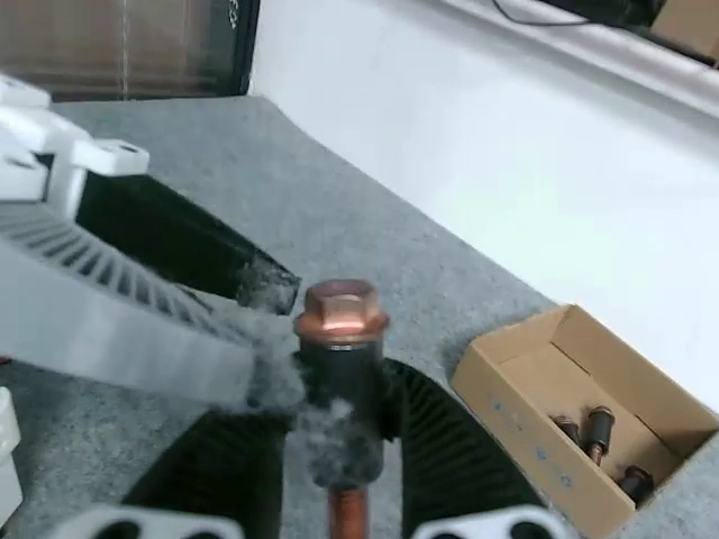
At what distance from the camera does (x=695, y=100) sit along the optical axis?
0.423 metres

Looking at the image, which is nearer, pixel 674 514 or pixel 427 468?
pixel 427 468

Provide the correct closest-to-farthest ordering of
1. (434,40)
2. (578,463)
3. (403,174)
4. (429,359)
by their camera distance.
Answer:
(578,463) → (429,359) → (434,40) → (403,174)

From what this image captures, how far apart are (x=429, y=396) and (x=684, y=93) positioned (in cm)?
43.8

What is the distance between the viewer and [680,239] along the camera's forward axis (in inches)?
18.98

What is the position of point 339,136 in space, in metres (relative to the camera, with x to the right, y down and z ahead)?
(-0.050, -0.196, 0.744)

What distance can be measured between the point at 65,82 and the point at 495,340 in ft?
2.530

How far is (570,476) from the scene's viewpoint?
1.100 ft

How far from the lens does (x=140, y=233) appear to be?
6.00 inches

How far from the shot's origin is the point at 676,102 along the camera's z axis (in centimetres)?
44.8

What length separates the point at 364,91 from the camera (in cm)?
69.2

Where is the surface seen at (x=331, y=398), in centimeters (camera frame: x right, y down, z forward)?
(-0.9, 2.6, 10.4)

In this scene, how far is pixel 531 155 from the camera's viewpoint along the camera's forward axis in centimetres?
55.2

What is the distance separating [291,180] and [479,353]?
403 mm

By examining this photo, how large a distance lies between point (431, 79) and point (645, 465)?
1.519 ft

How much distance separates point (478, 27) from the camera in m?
0.555

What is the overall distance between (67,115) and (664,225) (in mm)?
720

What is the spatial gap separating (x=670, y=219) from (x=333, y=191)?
404 mm

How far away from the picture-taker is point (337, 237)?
599mm

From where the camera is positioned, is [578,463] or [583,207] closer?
[578,463]

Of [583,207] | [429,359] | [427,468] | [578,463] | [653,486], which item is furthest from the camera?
[583,207]

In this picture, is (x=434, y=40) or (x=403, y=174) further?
(x=403, y=174)

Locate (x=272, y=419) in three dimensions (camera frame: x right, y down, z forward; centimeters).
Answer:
(-2.1, 3.0, 10.3)
